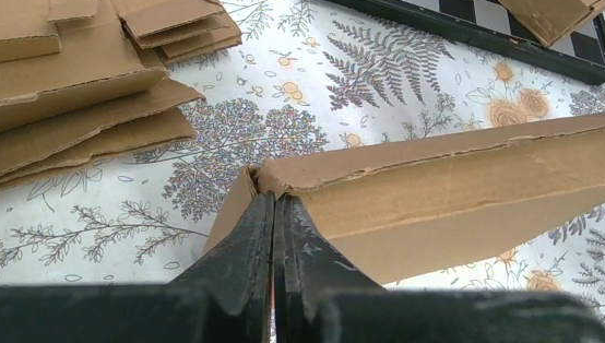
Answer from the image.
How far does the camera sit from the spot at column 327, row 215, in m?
0.158 metres

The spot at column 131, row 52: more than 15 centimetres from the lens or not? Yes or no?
Yes

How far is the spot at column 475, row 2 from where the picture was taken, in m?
0.426 metres

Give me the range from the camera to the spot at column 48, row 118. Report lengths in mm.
236 millimetres

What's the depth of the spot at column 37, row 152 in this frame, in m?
0.214 metres

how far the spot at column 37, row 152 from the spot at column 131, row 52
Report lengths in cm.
9.3 centimetres

